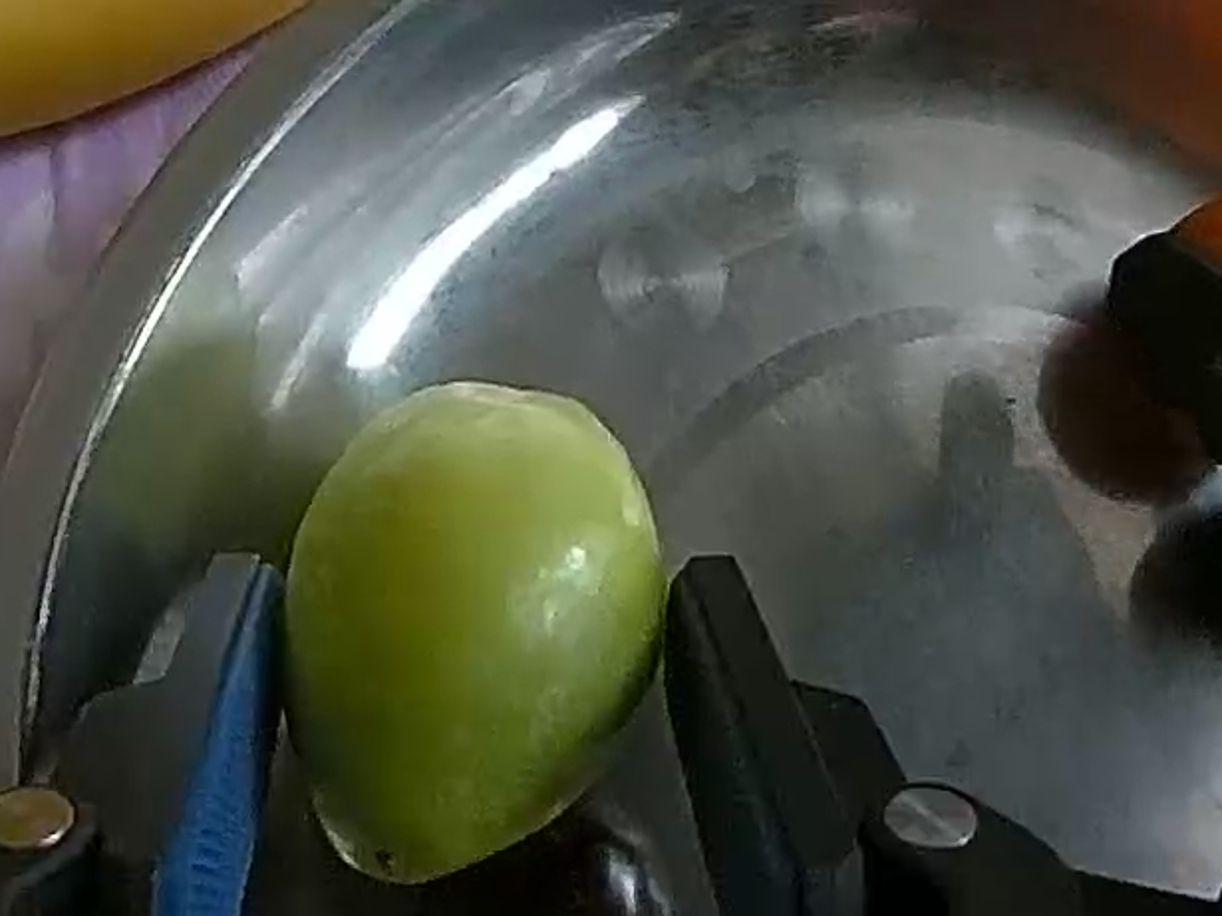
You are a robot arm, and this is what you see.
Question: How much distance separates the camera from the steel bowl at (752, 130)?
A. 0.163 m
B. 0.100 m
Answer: A.

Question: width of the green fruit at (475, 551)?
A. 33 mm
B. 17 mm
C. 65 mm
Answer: A.

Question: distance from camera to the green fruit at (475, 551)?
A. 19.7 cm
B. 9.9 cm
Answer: B.

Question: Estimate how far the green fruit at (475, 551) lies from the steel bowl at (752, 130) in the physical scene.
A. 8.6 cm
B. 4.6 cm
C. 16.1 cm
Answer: A.

